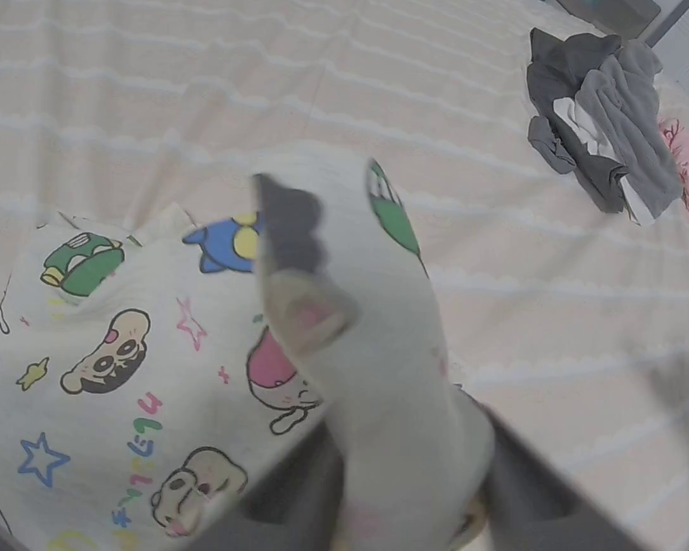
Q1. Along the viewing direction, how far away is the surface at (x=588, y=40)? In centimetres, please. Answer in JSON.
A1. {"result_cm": 39.0}

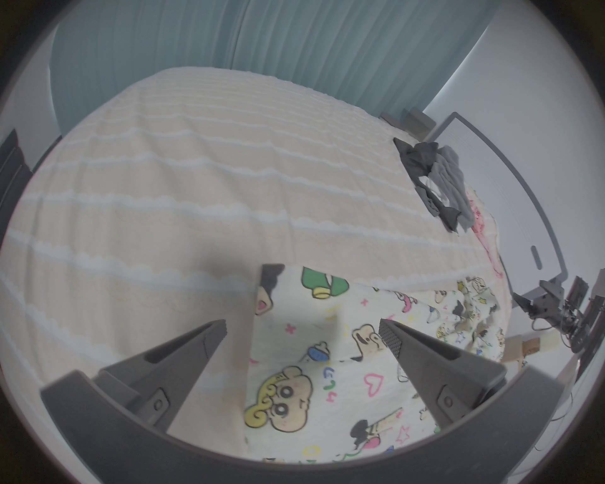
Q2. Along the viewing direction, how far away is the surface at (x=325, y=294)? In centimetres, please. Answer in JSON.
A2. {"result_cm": 13.9}

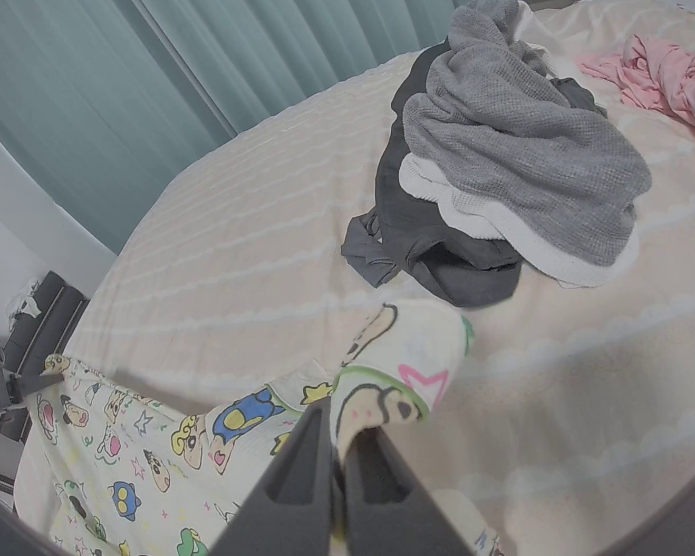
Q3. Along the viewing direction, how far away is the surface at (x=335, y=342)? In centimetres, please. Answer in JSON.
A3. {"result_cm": 23.4}

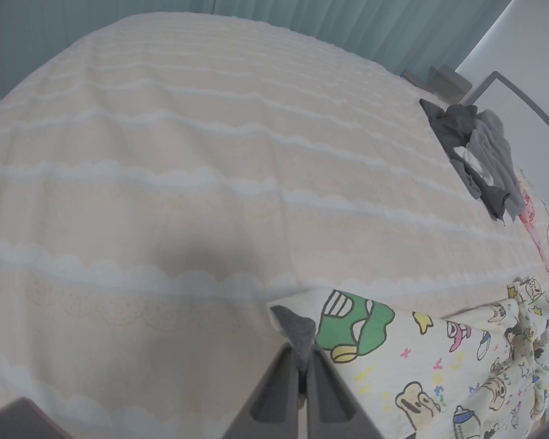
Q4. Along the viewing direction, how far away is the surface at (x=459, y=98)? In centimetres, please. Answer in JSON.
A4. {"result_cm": 96.1}

